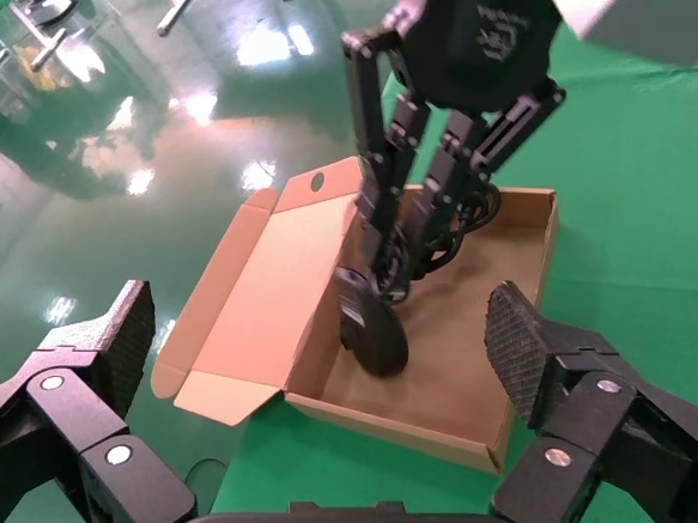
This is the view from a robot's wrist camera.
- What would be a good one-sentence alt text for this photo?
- A black robot gripper lowers a computer mouse with a coiled cable into an open cardboard box on a green surface.
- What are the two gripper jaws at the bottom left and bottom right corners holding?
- Those two jaws are open and are not holding anything.
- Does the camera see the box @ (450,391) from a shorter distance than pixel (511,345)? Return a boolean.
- False
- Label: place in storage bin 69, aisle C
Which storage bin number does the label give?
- The label gives storage bin 69.
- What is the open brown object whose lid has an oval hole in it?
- A cardboard box
